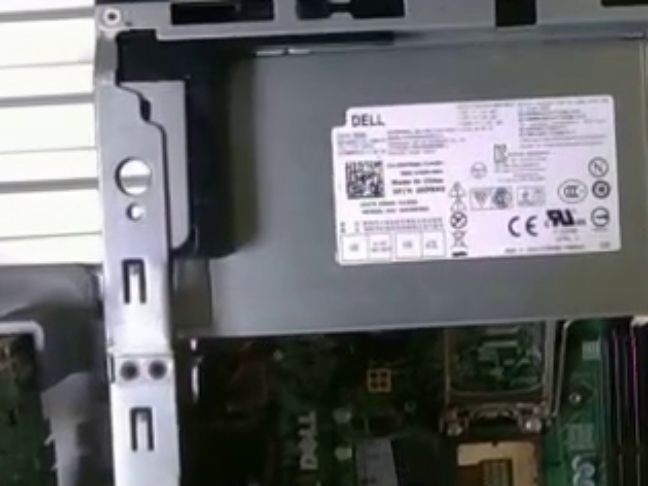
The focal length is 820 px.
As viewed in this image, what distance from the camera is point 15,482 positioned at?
320 millimetres

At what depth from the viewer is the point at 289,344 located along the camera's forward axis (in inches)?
14.48

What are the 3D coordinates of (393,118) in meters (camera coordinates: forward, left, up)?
(0.221, -0.019, 0.034)

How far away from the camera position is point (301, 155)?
0.725ft

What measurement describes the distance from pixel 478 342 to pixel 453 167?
0.16m

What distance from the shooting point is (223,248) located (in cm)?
21.8

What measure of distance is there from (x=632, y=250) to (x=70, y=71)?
0.27 metres

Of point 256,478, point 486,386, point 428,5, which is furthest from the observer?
point 486,386

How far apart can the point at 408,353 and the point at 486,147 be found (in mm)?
163

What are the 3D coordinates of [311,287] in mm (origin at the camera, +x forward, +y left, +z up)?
(223, 3, -12)

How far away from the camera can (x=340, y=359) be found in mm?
367

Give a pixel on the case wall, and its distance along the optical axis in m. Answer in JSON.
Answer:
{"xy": [136, 334], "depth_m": 0.208}

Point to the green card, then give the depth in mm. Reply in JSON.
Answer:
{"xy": [17, 456], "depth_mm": 324}

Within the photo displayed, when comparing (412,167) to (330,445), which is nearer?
(412,167)

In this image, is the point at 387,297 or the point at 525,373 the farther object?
the point at 525,373

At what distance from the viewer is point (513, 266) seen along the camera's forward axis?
22.3 cm

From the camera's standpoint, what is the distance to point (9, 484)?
314 mm

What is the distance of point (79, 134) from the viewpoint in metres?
0.38

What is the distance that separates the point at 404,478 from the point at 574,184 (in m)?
0.11
